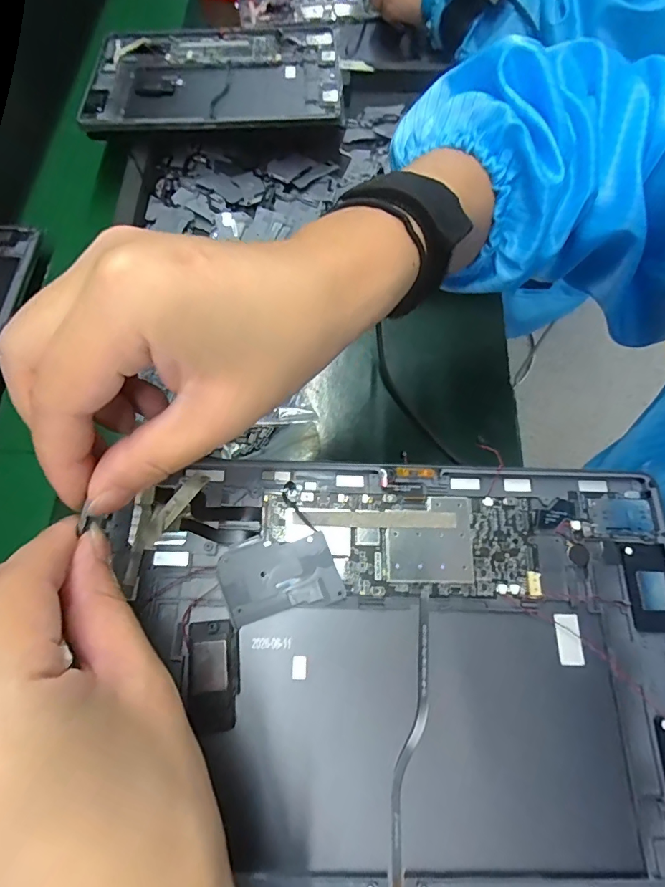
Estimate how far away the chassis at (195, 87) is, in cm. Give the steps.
Edge pixels: (88, 85), (341, 72)
Actual span ≈ 26.2 cm
Span in pixels = √((341 - 88)² + (85 - 72)²) = 253 px
Focal length ≈ 450 px
Distance = focal length × actual span / span in pixels = 450 × 26.2 / 253 = 46.6 cm
